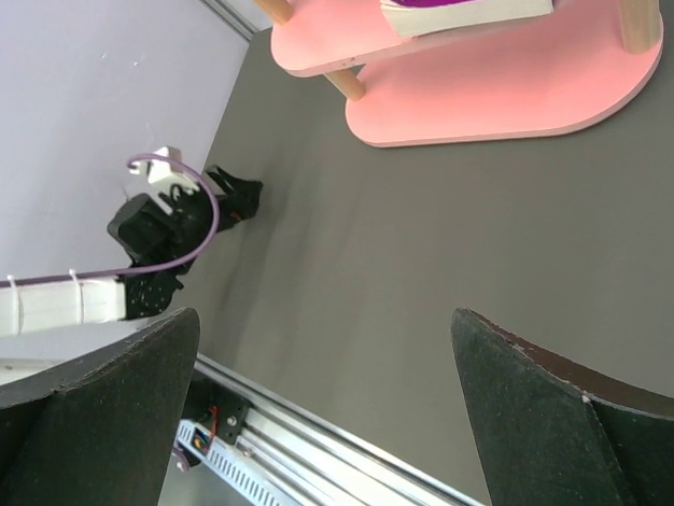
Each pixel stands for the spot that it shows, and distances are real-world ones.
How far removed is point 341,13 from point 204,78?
58.4 cm

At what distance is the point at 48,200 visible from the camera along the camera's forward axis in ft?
2.467

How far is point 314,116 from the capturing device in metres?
0.748

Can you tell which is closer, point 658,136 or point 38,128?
point 658,136

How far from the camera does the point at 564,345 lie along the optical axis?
1.339ft

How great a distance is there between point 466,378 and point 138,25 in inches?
37.62

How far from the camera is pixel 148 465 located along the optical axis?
0.107 meters

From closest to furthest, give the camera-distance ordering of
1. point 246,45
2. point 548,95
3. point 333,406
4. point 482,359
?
1. point 482,359
2. point 548,95
3. point 333,406
4. point 246,45

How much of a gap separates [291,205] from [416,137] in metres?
0.246

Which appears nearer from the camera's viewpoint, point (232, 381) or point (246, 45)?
point (232, 381)

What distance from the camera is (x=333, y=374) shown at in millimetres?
561

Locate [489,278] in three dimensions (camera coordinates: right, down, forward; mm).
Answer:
(171, 28, 473)

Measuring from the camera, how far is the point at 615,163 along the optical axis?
42.9 cm

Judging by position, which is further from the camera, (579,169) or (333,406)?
(333,406)

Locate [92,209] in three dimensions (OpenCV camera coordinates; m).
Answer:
(-0.474, -0.084, 0.808)

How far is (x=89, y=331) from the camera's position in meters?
0.834

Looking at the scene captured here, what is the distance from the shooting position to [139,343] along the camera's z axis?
0.104m

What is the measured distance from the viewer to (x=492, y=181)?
0.505m

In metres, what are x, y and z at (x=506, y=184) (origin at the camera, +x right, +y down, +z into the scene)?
(0.198, -0.080, 0.493)

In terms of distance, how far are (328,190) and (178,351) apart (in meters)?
0.559

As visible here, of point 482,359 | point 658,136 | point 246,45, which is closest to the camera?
point 482,359

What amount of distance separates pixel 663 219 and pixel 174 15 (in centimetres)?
93.4

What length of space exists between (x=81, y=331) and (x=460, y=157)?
771 millimetres
